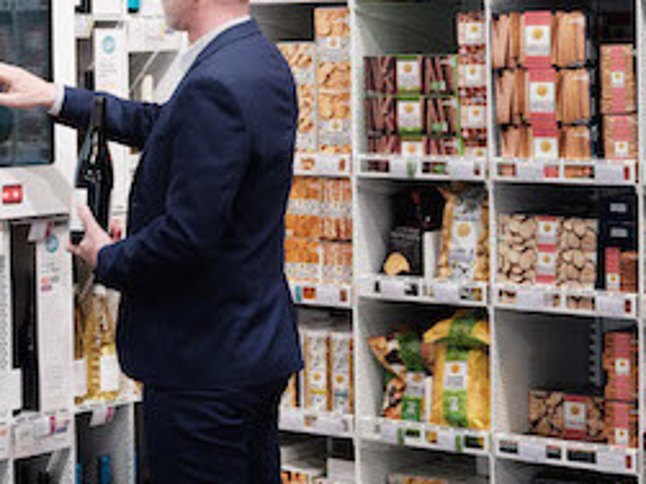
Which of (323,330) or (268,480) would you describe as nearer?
(268,480)

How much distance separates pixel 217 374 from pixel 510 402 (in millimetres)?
1293

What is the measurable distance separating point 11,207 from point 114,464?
98 centimetres

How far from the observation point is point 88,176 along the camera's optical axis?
458 cm

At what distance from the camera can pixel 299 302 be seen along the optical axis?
5439 millimetres

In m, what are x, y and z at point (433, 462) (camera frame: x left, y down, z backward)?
(-0.35, 0.70, -5.51)

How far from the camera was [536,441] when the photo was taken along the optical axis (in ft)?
16.3

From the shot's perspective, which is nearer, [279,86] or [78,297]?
[279,86]

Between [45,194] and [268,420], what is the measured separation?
0.92m

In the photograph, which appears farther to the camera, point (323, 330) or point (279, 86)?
point (323, 330)

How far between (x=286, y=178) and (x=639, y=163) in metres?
1.07

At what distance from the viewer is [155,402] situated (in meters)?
4.23

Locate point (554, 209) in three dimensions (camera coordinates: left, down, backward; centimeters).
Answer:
(-69, -10, -521)

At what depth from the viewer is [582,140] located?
4.89m

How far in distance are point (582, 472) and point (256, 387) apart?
1.46 m

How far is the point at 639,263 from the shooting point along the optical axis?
4779 millimetres

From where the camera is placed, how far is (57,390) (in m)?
4.81

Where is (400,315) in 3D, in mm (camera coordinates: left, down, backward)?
(-244, 234, -5497)

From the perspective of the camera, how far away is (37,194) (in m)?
4.65

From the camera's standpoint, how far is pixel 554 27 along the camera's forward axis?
4914 millimetres

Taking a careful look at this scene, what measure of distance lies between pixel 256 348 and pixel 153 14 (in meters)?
1.44
